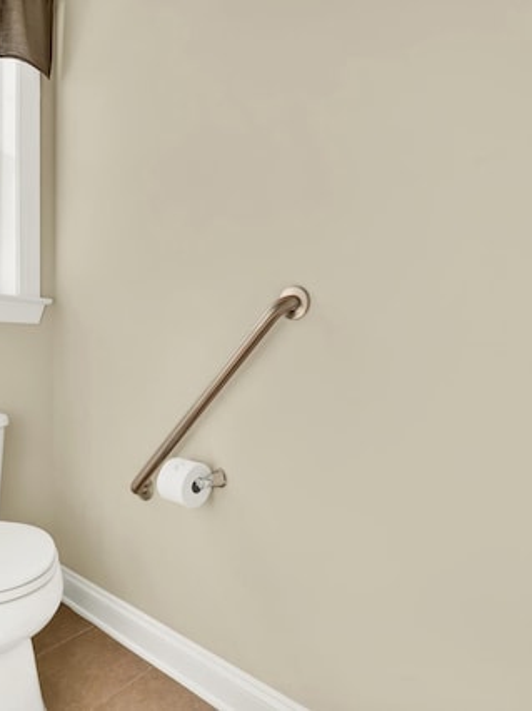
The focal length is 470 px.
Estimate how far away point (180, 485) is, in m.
1.281
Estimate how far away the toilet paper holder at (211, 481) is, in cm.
132.8
